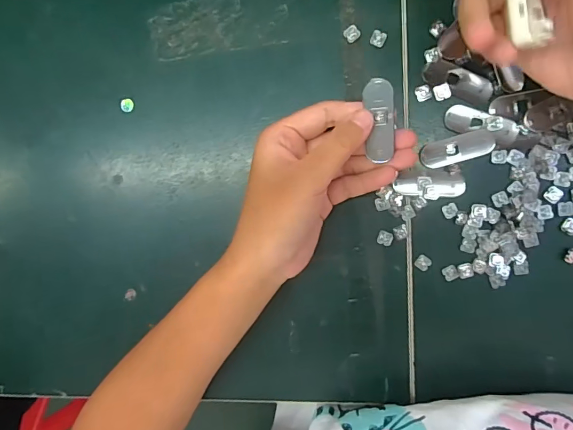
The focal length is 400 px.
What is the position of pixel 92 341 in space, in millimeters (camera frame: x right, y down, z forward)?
(-164, 107, 341)

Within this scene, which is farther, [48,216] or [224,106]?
[48,216]

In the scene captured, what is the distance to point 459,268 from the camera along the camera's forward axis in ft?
0.97

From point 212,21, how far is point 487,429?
344 mm

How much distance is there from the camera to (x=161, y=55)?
0.31m

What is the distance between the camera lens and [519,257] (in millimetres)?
288

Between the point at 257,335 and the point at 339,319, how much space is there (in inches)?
2.60

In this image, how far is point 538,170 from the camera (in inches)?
11.11

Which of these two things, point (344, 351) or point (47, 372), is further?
point (47, 372)

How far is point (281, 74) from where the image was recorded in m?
0.30

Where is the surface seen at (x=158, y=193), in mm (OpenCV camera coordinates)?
(-103, -17, 323)

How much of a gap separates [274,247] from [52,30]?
0.853ft

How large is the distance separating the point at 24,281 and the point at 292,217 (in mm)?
264

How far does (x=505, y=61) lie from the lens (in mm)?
204

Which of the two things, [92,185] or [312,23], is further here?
[92,185]

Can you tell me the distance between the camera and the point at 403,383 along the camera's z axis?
313mm

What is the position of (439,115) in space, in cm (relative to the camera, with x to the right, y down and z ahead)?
(11.0, -7.2, 29.0)

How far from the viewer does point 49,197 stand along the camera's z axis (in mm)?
342

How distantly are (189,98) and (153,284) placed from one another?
0.15m

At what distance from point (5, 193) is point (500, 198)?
0.40 metres

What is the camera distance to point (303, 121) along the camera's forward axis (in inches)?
9.97
